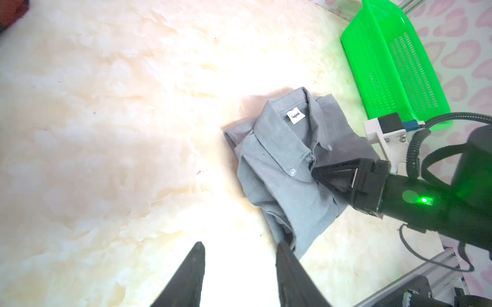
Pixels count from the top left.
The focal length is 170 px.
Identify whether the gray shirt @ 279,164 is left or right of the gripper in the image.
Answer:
Right!
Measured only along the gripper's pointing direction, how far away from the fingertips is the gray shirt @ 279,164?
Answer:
Close to 0.177 m.
